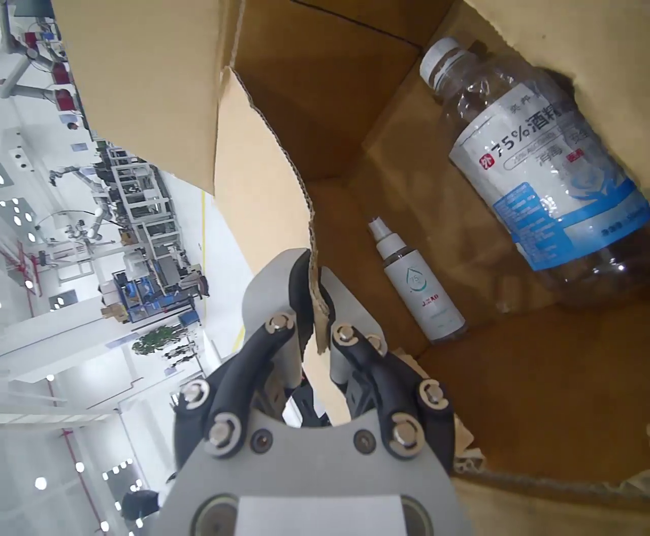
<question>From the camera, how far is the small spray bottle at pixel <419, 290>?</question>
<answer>0.8 feet</answer>
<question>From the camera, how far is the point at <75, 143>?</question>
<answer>14.2 feet</answer>
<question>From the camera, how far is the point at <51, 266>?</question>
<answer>15.3 feet</answer>
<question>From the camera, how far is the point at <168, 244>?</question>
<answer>16.0 feet</answer>
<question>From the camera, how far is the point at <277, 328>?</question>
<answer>0.3 feet</answer>
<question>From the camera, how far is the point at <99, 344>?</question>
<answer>16.2 feet</answer>
